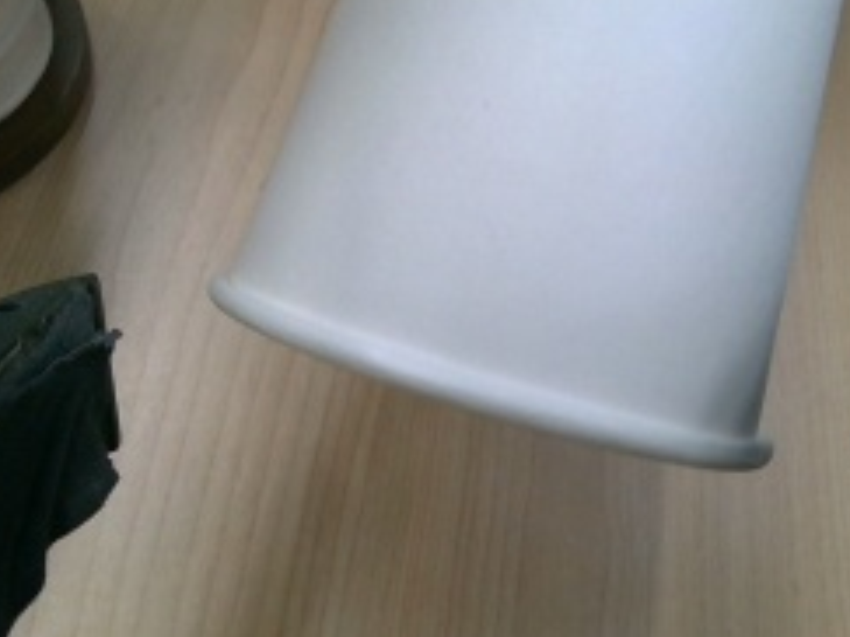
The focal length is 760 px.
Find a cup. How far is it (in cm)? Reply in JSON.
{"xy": [515, 246], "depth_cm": 7.4}
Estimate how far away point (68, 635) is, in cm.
16.0
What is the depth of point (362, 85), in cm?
8.3
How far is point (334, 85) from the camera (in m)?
0.09
